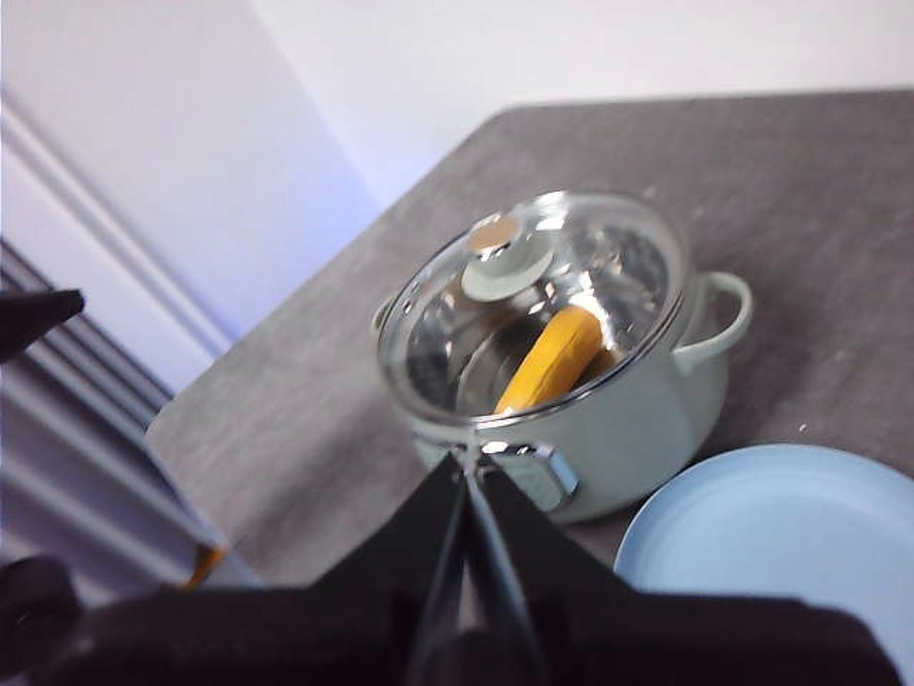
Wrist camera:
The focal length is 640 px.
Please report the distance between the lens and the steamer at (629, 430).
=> 406 mm
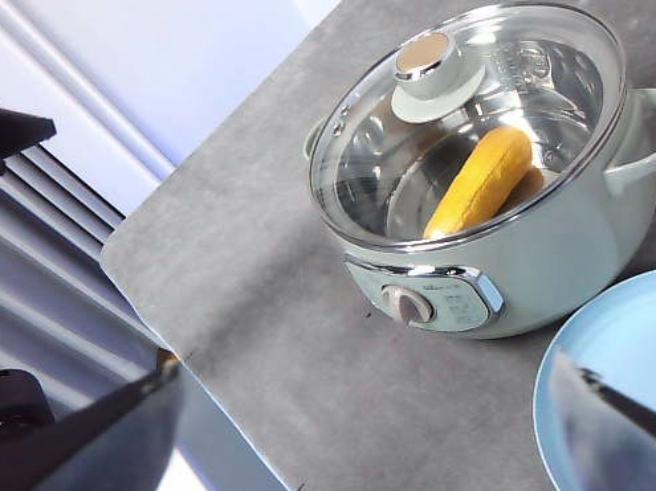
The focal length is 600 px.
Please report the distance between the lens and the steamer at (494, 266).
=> 382 mm
